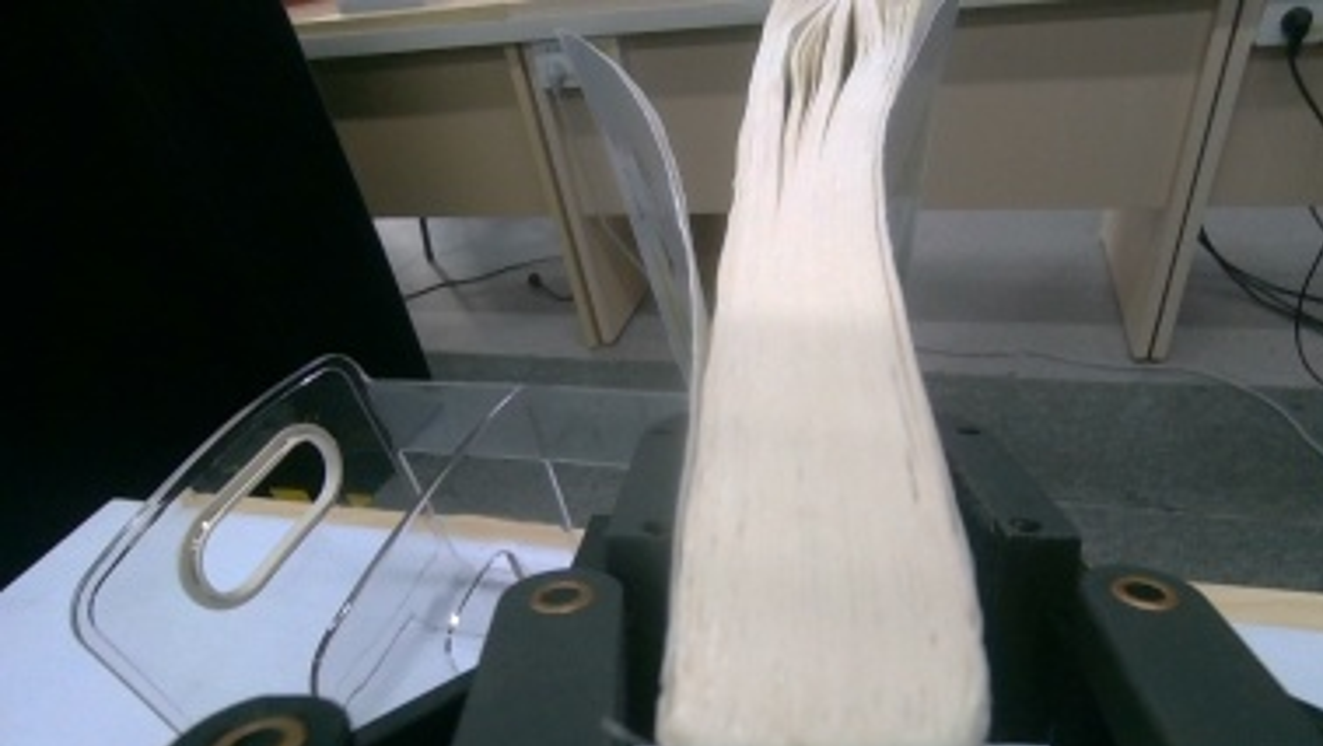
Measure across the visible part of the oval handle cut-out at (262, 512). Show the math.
Physical size ≈ 7.8 cm
Opposite edges: (191, 597), (329, 434)
Size in pixels = √((329 − 191)² + (597 − 434)²) = 214 px
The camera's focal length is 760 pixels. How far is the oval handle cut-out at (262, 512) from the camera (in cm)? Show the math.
Distance = focal length × physical size ÷ size in pixels = 760 × 7.8 ÷ 214 = 27.7 cm
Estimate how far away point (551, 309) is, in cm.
197.3
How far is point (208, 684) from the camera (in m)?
0.273
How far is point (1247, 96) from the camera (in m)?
1.191
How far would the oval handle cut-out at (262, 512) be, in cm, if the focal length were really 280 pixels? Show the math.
Distance = focal length × physical size ÷ size in pixels = 280 × 7.8 ÷ 214 = 10.2 cm
